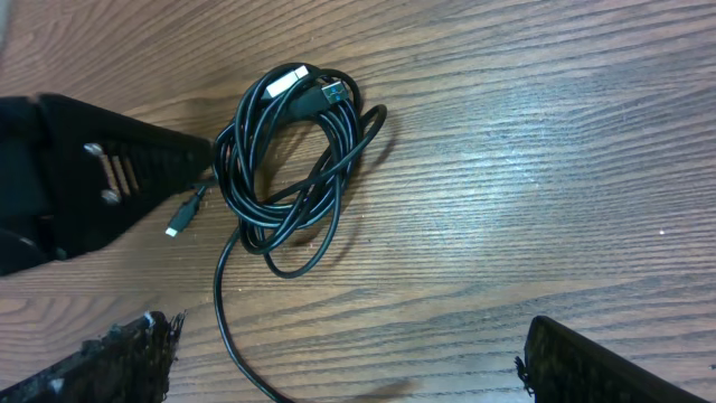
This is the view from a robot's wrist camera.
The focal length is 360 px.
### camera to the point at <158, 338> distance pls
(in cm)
8.7

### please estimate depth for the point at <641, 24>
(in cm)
18.5

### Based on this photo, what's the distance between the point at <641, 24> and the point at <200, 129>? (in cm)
29.5

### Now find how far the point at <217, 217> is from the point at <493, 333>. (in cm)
20.9

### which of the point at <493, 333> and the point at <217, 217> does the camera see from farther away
point at <217, 217>

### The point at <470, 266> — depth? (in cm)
21.0

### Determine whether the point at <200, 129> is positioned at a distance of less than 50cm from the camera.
Yes.

